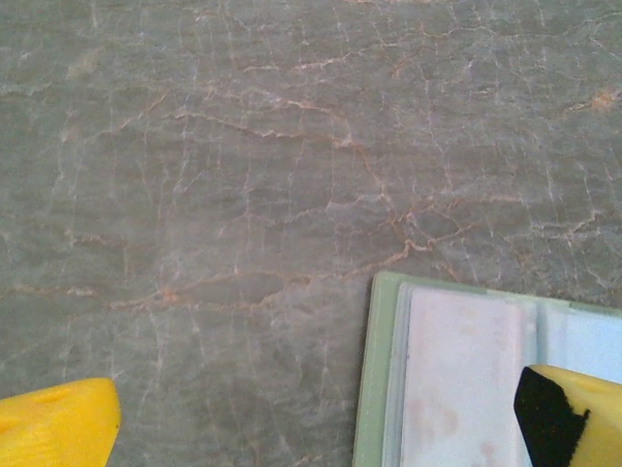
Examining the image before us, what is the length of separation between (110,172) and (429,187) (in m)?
0.171

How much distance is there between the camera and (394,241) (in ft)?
0.693

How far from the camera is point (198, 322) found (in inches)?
7.71

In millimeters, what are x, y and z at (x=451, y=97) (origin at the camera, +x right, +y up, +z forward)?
(81, 79, 236)

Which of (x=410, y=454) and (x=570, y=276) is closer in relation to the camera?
(x=410, y=454)

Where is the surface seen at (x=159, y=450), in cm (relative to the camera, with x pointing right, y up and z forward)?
(-6.8, -9.8, 18.0)

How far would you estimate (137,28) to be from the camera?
0.240 meters

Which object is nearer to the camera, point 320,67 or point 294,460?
point 294,460

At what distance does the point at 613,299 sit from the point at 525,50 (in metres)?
0.154

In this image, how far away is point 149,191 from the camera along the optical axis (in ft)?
0.697

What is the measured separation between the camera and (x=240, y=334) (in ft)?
0.641

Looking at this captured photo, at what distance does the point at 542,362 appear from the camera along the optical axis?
191 mm

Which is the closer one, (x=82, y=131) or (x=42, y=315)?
(x=42, y=315)

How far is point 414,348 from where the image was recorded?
0.616 ft

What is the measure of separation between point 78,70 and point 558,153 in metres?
0.277

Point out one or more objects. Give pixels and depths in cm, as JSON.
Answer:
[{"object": "sage-green folding card holder", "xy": [370, 401], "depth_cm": 18.6}]

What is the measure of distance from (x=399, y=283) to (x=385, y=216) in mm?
37

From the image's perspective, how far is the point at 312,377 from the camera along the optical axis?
191 mm
